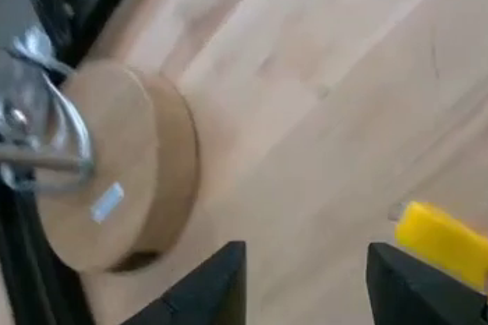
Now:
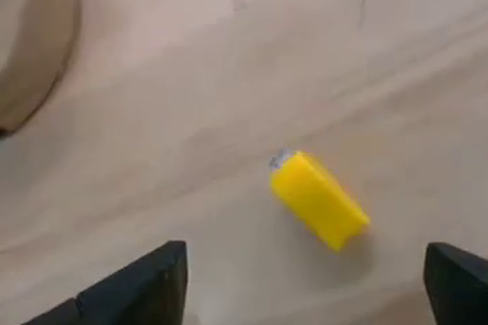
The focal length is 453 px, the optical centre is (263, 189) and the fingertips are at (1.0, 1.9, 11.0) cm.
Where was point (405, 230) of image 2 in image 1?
out of view
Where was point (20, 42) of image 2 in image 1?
[159, 181]
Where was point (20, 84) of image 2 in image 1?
[164, 213]
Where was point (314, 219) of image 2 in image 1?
[446, 260]
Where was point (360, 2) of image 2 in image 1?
[429, 56]
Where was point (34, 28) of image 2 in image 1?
[167, 167]
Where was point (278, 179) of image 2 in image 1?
[401, 230]
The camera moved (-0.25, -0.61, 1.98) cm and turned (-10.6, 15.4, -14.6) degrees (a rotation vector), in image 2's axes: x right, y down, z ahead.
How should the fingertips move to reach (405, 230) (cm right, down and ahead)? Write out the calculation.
Same point in image 1: out of view, so can't triangulate
Estimated depth ~ 17.6 cm
Right of the camera = (x - centre x) * depth / focal length = (405 - 263) * 17.6 / 453 = 5.5 cm
Down from the camera = (y - centre y) * depth / focal length = (230 - 189) * 17.6 / 453 = 1.6 cm
From the fingertips = (right, down, depth) - fingertips = (5.5, 1.6, 17.6) - (1.0, 1.9, 11.0) = (4.5, -0.3, 6.6) cm
Between the fingers? no
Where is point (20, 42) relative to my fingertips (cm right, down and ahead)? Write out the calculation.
Same point in image 1: (159, 181)
Lens distortion: small, but the shift is too small to rely on once the turn is undone
Estimated depth ~ 20.7 cm
Right of the camera ~ -11.3 cm
Down from the camera ~ -6.8 cm
From the fingertips = (right, down, depth) - fingertips = (-11.3, -6.8, 20.7) - (1.0, 1.9, 11.0) = (-12.3, -8.7, 9.7) cm
Between the fingers? no
